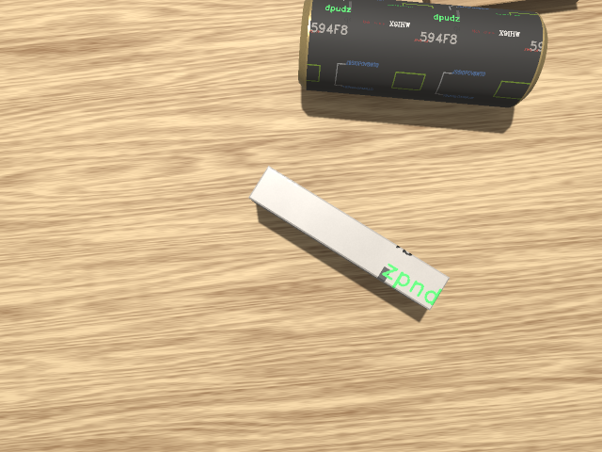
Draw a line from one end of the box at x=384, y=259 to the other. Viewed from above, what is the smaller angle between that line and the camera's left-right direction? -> 32°
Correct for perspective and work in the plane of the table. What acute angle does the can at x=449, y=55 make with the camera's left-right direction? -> 5°
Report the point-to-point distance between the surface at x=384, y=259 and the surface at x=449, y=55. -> 116mm
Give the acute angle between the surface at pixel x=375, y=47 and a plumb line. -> 66°
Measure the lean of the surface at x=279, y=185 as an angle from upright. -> 90°
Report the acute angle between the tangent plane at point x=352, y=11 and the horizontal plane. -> 16°
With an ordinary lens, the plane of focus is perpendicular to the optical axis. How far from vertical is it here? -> 87°
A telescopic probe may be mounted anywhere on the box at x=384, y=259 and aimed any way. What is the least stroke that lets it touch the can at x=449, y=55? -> 53mm
